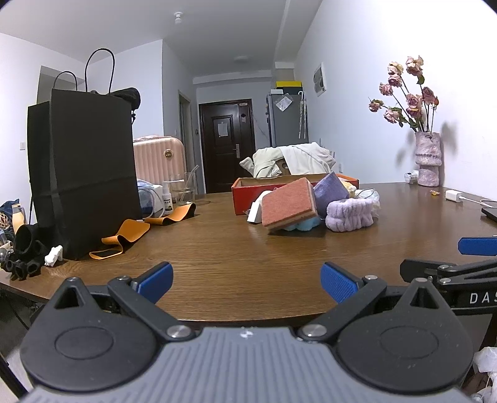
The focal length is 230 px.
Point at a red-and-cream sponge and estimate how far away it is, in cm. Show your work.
Position in the image: (287, 203)
Endpoints: (261, 215), (313, 195)
Span in pixels = sqrt((313 - 261)^2 + (215 - 195)^2) = 56 px
Actual span ≈ 10.3 cm
Distance = focal length * actual span / span in pixels = 230 * 10.3 / 56 = 42.3 cm
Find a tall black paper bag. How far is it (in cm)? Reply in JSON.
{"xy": [82, 173], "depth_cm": 36.1}
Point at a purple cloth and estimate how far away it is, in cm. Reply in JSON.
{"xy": [330, 190], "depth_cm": 41.4}
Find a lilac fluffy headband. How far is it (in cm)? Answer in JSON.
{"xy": [349, 214], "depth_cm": 39.2}
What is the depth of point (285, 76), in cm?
360.2
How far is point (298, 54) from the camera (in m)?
2.987
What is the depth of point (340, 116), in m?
1.952
